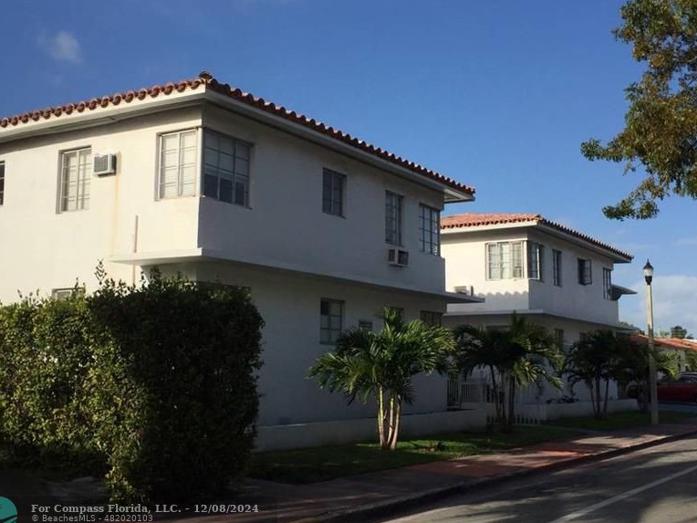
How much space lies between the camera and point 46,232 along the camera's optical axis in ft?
50.5

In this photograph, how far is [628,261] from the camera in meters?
33.2

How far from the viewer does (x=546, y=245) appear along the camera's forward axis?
27.0m

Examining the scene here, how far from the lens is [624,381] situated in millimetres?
24868

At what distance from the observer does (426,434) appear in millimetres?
17844

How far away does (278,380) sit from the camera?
14.9 m

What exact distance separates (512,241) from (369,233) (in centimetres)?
972

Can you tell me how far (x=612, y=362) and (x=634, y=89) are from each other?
46.1 ft

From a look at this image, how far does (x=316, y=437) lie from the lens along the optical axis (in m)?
14.8

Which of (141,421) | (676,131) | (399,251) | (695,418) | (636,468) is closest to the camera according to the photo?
(141,421)

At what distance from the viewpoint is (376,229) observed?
18126mm

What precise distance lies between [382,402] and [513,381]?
5.56m

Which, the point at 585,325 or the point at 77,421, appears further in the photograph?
the point at 585,325

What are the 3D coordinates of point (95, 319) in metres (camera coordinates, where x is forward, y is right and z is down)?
(9.55, -3.11, 0.71)

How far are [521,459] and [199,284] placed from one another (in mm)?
7885

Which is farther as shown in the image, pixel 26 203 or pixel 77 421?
pixel 26 203

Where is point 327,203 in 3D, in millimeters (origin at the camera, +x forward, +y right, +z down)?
(16699, -461, -1254)

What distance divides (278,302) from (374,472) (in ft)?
13.7

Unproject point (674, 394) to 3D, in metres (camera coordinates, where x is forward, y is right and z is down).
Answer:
(38.39, 16.06, 6.56)

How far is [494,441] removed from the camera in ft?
56.2

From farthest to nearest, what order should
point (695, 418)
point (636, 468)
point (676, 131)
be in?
point (695, 418) > point (636, 468) > point (676, 131)

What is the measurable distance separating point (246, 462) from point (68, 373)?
2.55m
